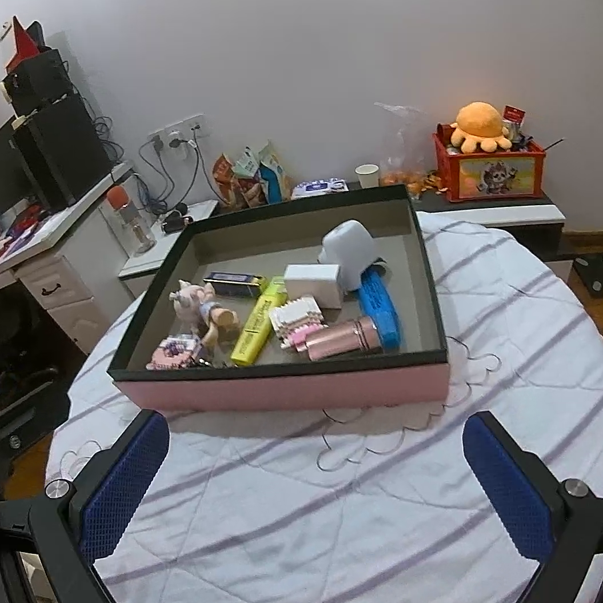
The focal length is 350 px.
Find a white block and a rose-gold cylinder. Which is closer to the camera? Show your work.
White block: at (314, 283), depth ~ 31.4 cm
Rose-gold cylinder: at (346, 341), depth ~ 25.0 cm
Compare the depths: 25.0 < 31.4
Answer: rose-gold cylinder
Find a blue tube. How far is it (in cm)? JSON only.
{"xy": [380, 303], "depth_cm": 30.6}
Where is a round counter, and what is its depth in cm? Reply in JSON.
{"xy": [577, 380], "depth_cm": 21.8}
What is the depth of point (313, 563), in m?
0.185
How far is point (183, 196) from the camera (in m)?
1.296
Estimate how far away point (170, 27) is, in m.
0.809
